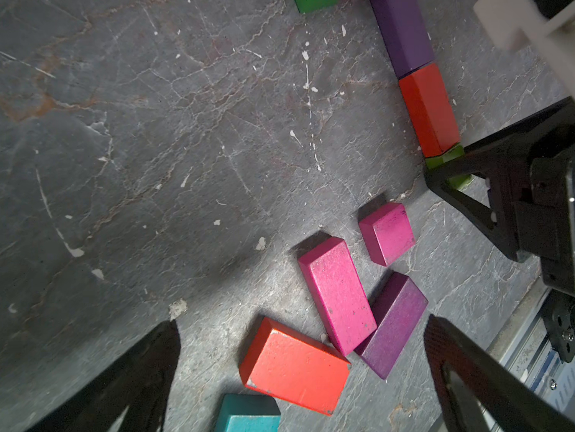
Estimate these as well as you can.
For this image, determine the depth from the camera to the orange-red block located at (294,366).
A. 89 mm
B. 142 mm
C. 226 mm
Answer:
B
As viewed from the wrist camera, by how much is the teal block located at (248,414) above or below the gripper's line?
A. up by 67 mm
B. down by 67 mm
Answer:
B
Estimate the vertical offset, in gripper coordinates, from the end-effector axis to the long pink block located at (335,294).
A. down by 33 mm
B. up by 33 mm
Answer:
A
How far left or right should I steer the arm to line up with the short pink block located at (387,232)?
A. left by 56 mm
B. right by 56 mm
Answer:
B
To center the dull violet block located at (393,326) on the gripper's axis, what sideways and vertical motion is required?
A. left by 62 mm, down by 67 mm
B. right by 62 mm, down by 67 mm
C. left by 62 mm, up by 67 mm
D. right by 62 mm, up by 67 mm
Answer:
B
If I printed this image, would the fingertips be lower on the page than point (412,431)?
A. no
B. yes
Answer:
A
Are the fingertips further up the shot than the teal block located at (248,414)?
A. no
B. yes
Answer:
B
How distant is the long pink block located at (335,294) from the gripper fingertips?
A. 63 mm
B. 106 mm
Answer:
A
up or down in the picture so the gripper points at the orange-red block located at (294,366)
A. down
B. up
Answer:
A
